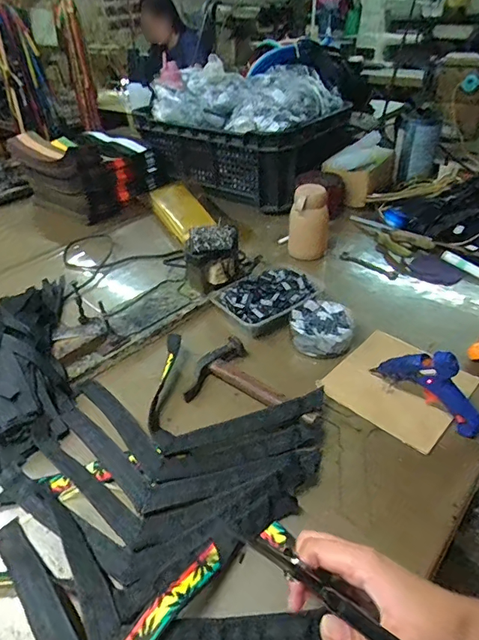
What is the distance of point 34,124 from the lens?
2023 mm

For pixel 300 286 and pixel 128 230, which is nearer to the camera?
pixel 300 286

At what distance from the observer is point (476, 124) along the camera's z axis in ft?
4.276

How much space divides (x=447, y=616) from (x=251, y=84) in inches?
49.00

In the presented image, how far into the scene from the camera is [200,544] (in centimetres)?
42.3

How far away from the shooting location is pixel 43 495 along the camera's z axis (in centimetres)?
47.4

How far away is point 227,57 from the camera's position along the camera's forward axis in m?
2.029

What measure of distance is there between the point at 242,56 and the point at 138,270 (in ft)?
5.275

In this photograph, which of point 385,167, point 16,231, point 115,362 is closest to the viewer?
point 115,362

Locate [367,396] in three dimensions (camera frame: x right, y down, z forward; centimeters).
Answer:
(17.1, 10.2, 57.5)

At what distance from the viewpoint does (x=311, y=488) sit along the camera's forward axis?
0.465 meters

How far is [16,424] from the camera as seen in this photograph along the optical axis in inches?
19.73

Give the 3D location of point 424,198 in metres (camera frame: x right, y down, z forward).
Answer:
(0.402, -0.264, 0.930)

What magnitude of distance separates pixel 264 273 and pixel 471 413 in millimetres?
402

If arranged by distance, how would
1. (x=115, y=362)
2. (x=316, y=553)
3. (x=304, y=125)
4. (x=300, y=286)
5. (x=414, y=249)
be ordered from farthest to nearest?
(x=304, y=125), (x=414, y=249), (x=300, y=286), (x=115, y=362), (x=316, y=553)

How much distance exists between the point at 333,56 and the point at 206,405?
3.694 ft

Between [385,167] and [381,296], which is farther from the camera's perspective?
[385,167]

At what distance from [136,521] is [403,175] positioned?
3.428 ft

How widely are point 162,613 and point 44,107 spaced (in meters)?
2.233

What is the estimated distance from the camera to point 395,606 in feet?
0.875

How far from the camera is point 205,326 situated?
0.705m

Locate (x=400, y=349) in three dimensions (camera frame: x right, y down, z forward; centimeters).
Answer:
(23.7, 4.3, 63.1)

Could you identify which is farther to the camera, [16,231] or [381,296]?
[16,231]
